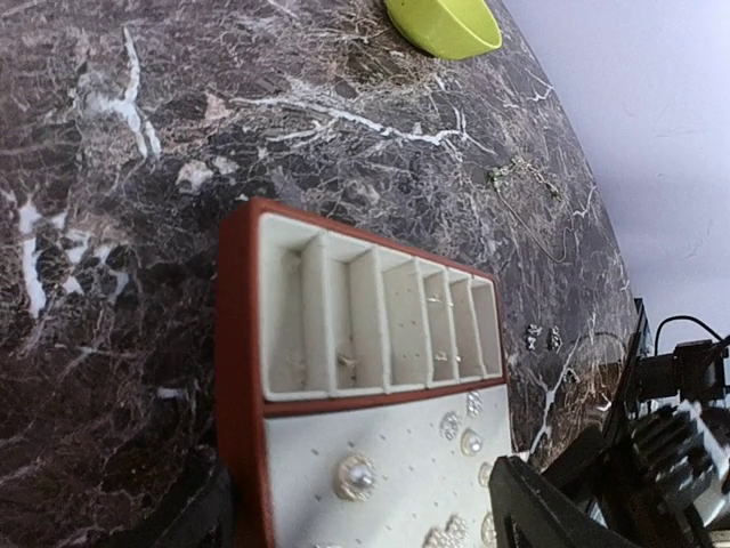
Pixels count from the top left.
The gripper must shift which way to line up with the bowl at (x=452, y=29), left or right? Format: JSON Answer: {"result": "right"}
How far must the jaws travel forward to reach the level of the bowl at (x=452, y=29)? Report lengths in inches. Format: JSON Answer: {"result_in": 8.6}
